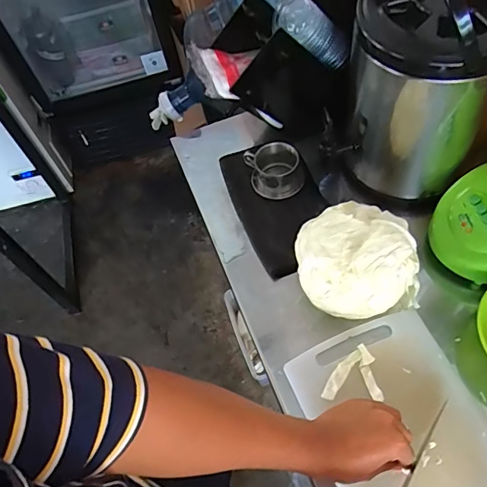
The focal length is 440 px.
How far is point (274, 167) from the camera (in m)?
0.716
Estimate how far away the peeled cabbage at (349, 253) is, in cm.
62.1
